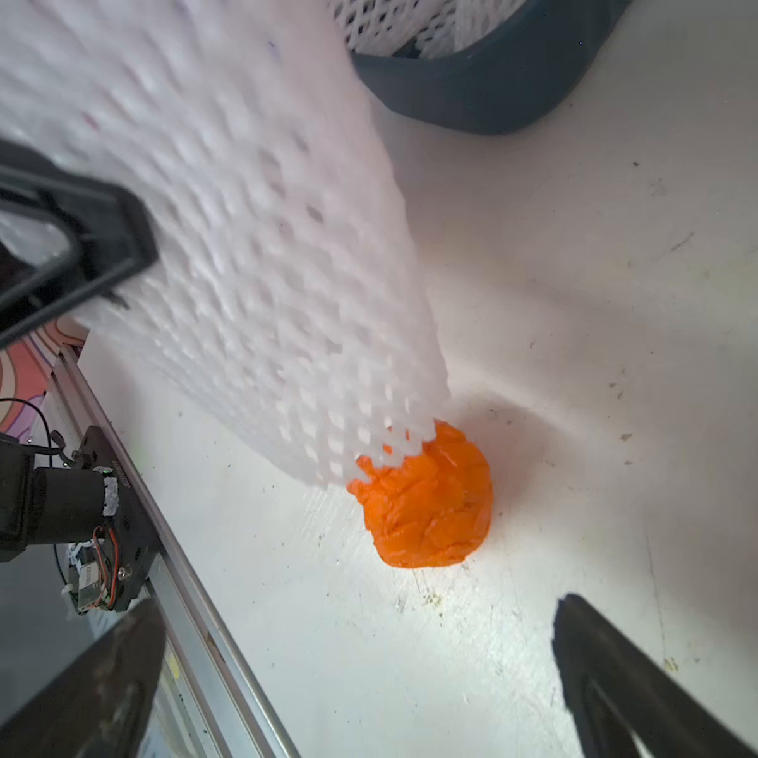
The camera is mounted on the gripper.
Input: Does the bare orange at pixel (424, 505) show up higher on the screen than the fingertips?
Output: Yes.
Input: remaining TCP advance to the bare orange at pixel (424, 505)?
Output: Around 0.057 meters forward.
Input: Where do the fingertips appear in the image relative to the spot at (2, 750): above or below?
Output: The fingertips appear above the spot at (2, 750) in the image.
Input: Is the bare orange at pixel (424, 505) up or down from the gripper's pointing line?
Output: Shift down.
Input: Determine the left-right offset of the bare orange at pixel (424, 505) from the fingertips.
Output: Roughly 0.021 meters right.
